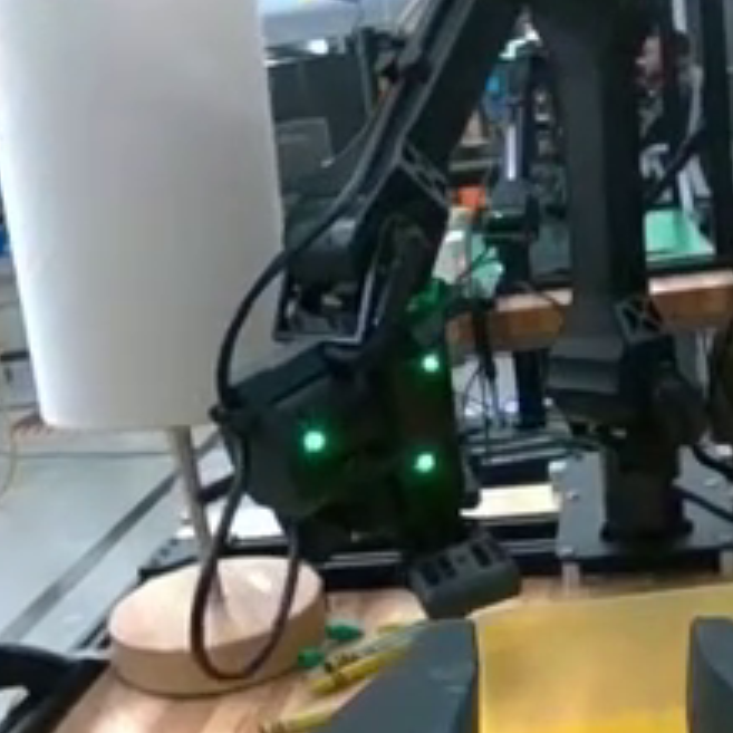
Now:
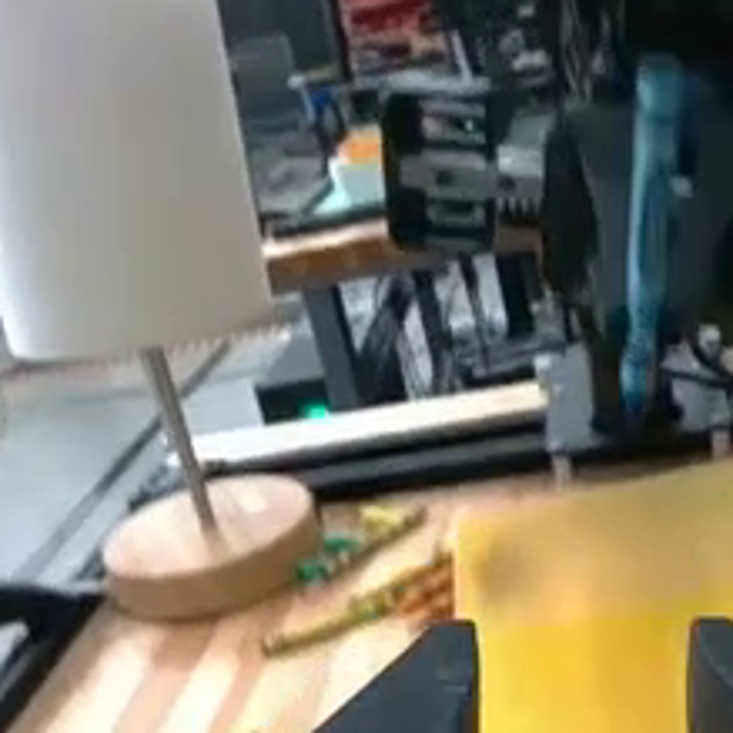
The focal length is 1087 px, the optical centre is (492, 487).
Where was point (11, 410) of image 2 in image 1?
[21, 458]
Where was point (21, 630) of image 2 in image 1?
[20, 694]
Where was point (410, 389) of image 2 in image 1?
hidden
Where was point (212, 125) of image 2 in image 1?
[260, 219]
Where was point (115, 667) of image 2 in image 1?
out of view
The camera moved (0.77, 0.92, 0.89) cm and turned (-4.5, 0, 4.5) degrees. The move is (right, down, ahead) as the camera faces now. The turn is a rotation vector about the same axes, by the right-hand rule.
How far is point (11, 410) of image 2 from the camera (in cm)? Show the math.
In image 1: (21, 458)
Lens distortion: small
Corrected for the turn = (21, 458) rotated by (4.5, 0, -4.5) degrees = (15, 410)
Parallax in x = 15 − 11 = 4 px, too small to triangulate
Estimated depth ≈ 451.3 cm
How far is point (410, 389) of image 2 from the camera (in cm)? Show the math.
In image 1: hidden, so can't triangulate
Estimated depth ≈ 262.7 cm
